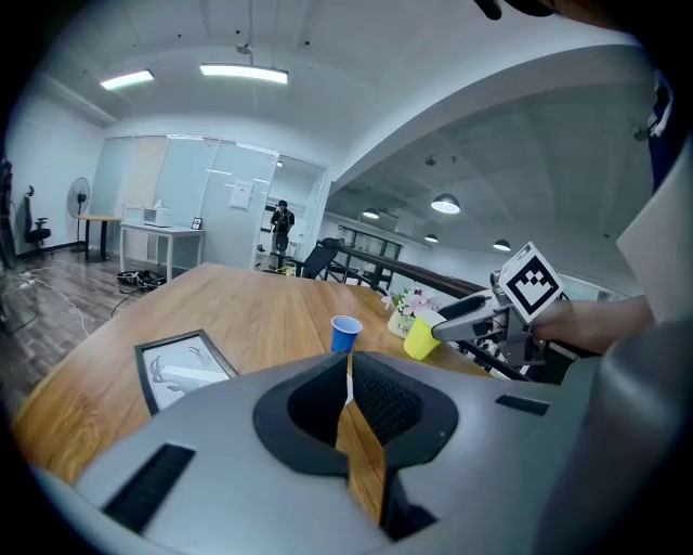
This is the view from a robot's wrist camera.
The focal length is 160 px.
Question: how far is point x=305, y=188 from point x=429, y=209 in real life
[meters] A rough figure will do.
Answer: Somewhere around 4.0 metres.

Question: Camera distance of point x=305, y=188? [meters] A rough figure will do.
Answer: 3.7 metres or so.

Question: Estimate how far from the lens point x=429, y=209 is. [meters] A rough figure will do.
Answer: Point x=429, y=209 sits about 4.9 metres away.

Question: How much distance separates the camera from point x=356, y=394? [meters] A rough figure will do.
Answer: Estimated at 0.1 metres.

Question: Nearer to camera: point x=447, y=327, or point x=442, y=311?
Answer: Point x=447, y=327 is nearer the lens.

Question: Camera-to-point x=262, y=240 range? [meters] A rough figure will do.
Answer: Depth: 4.0 metres.

Question: What depth does the camera see point x=440, y=231 at? [meters] A rough figure will do.
Answer: 5.4 metres or so.

Question: Measure point x=356, y=394 to point x=447, y=327, straight line. [meters] A rough figure will do.
Answer: Estimated: 0.2 metres.

